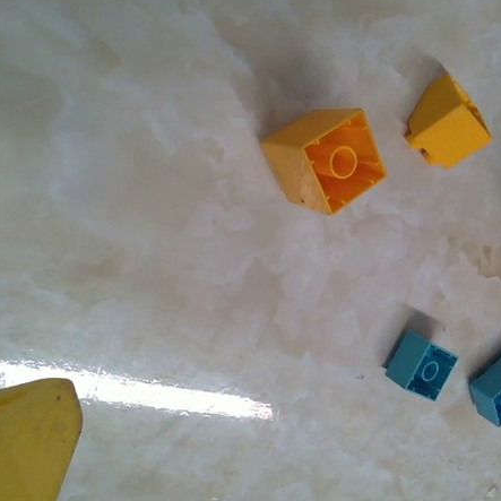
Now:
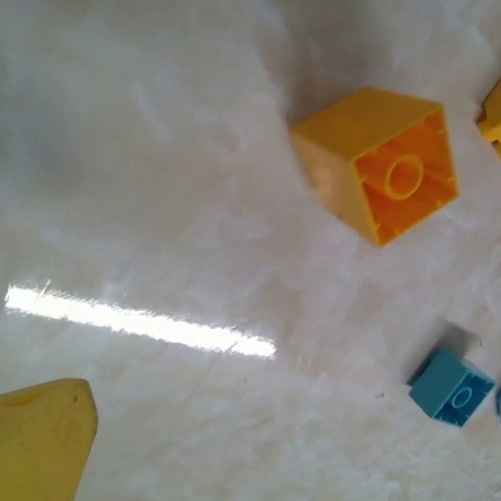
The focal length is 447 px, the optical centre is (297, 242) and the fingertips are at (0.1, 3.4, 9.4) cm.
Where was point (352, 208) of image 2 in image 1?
[308, 189]
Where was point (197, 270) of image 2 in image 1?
[197, 256]
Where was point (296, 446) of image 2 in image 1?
[291, 425]
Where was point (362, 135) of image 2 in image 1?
[308, 132]
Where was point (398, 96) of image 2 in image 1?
[334, 110]
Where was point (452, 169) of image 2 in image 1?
[378, 155]
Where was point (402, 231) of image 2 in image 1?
[347, 202]
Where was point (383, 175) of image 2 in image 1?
[327, 161]
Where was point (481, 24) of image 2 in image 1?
[395, 64]
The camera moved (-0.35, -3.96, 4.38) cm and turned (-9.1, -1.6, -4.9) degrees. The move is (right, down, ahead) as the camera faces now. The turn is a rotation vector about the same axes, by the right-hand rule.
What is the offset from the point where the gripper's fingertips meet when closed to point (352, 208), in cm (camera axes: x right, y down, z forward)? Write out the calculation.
Same point in image 1: (308, 189)
Lens distortion: small
With the camera's turn undone = (308, 189) rotated by (9.1, 1.6, 4.9) degrees = (329, 117)
Parallax in y = 117 - 208 = -91 px
Pixels from centre = 117 - 242 = -125 px
Depth = (focal length * move down - pixels from centre * move ahead) / parallax = (447 * (-3.96) - (-125) * 4.38) / (-91) = (-1770.12 - (-547.5)) / (-91) = -1222.62 / (-91) = 13.4 cm
Right of the camera = (x - centre x) * depth / focal length = (352 - 297) * 13.4 / 447 = 1.6 cm
Down from the camera = (y - centre y) * depth / focal length = (208 - 242) * 13.4 / 447 = -1.0 cm
From the fingertips = (right, down, depth) - fingertips = (1.6, -1.0, 13.4) - (0.1, 3.4, 9.4) = (1.5, -4.4, 4.0) cm
Is that point where the fingertips would close? no
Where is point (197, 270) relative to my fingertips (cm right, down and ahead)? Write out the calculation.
Same point in image 1: (197, 256)
Lens distortion: small
With the camera's turn undone = (197, 256) rotated by (9.1, 1.6, 4.9) degrees = (211, 177)
Parallax in y = 177 - 270 = -93 px
Pixels from centre = 177 - 242 = -65 px
Depth = (focal length * move down - pixels from centre * move ahead) / parallax = (447 * (-3.96) - (-65) * 4.38) / (-93) = (-1770.12 - (-284.7)) / (-93) = -1485.42 / (-93) = 16.0 cm
Right of the camera = (x - centre x) * depth / focal length = (197 - 297) * 16.0 / 447 = -3.6 cm
Down from the camera = (y - centre y) * depth / focal length = (270 - 242) * 16.0 / 447 = 1.0 cm
From the fingertips = (right, down, depth) - fingertips = (-3.6, 1.0, 16.0) - (0.1, 3.4, 9.4) = (-3.7, -2.4, 6.6) cm
Is that point where the fingertips would close? no
